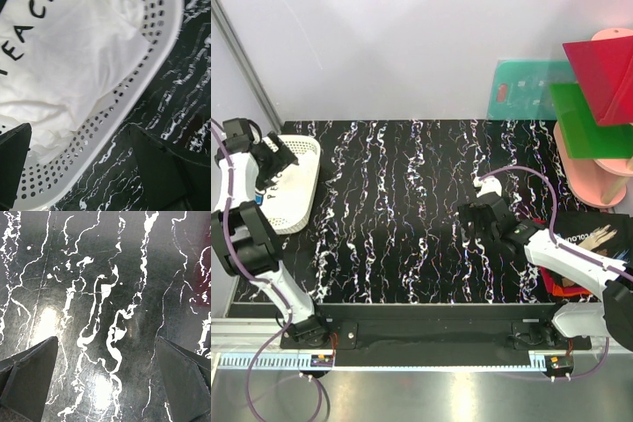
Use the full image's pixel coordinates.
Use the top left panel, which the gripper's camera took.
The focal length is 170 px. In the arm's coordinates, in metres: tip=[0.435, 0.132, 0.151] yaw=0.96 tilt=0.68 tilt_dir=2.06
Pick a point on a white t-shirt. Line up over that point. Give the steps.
White t-shirt: pixel (69, 57)
Going straight down, the gripper lands at: (57, 103)
Error right in the image ≈ 0.022 m
Error up in the image ≈ 0.062 m
Image right, in the arm's axes = (cos(yaw), sin(yaw)) = (cos(0.96), sin(0.96)) = (0.574, 0.819)
Image up, in the arm's axes = (-sin(yaw), cos(yaw)) = (-0.819, 0.574)
Move = error right * image right + error up * image up = 0.022 * (0.574, 0.819) + 0.062 * (-0.819, 0.574) = (-0.038, 0.054) m
New position = tip + move = (0.435, 0.132) + (-0.038, 0.054) = (0.397, 0.186) m
Distance to move = sqrt((-0.038)^2 + 0.054^2) = 0.066 m
Lined up before the move (within 0.02 m)? 0.066 >= 0.02, so no
